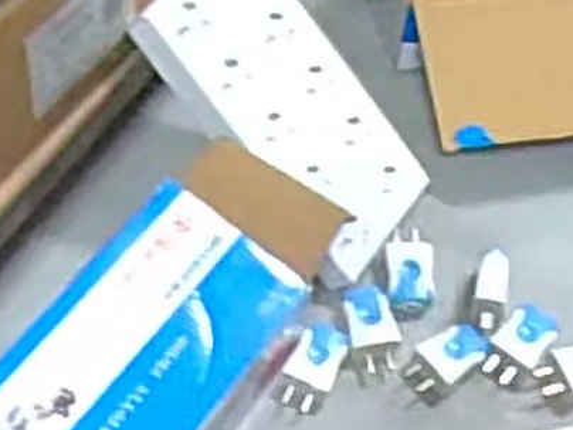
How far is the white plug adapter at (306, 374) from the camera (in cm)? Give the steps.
Opposite edges: (335, 327), (288, 408)
Physical span ≈ 5.7 cm
Span in the image = √((335 - 288)² + (408 - 327)²) = 94 px
Focal length ≈ 1120 px
Distance from the camera = focal length × physical span / span in the image = 1120 × 5.7 / 94 = 67.9 cm
